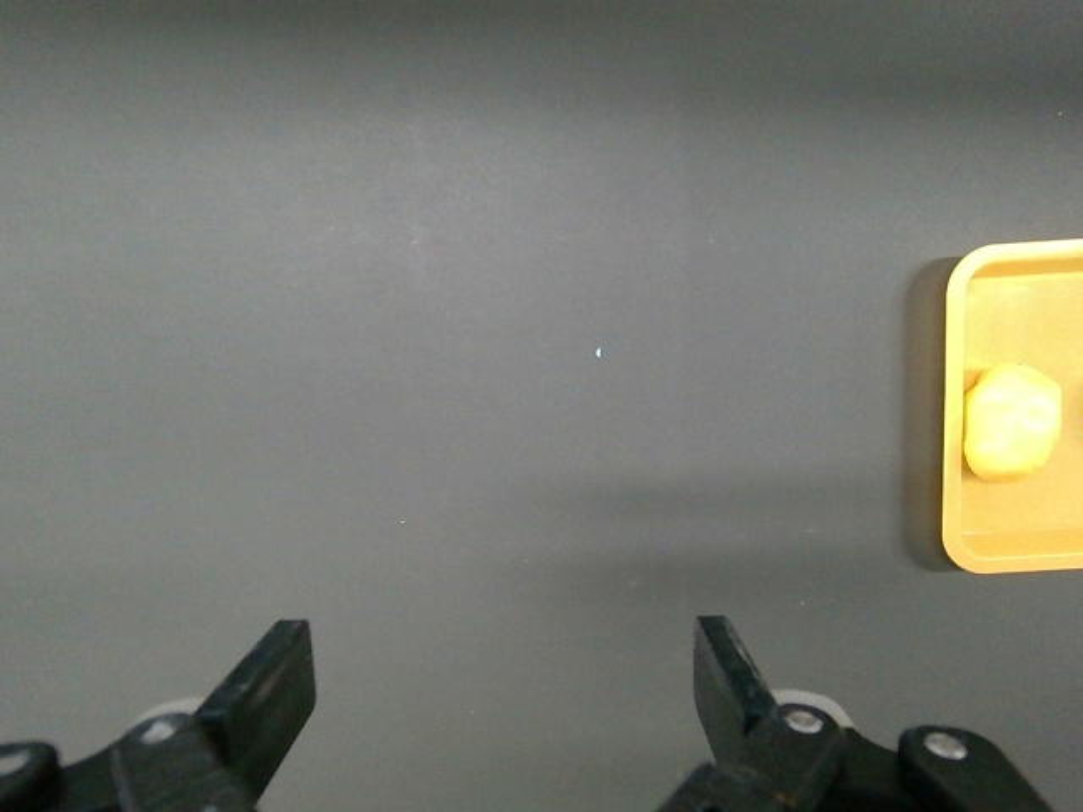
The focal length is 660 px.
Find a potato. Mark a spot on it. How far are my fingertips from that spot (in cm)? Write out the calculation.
Where the fingertips would meet: at (505, 661), depth ≈ 16.4 cm
Potato: at (1014, 422), depth ≈ 49.6 cm
Forward = object depth − fingertip depth = 49.6 − 16.4 = 33.2 cm
Right of the fingertips ≈ 36.8 cm
Down from the fingertips ≈ -5.6 cm
Total distance = √(forward² + right² + down²) = √(33.2² + 36.8² + (-5.6)²) = 49.9 cm
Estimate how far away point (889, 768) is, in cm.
10.1
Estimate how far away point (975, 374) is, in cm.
53.5
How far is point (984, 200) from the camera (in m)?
0.521
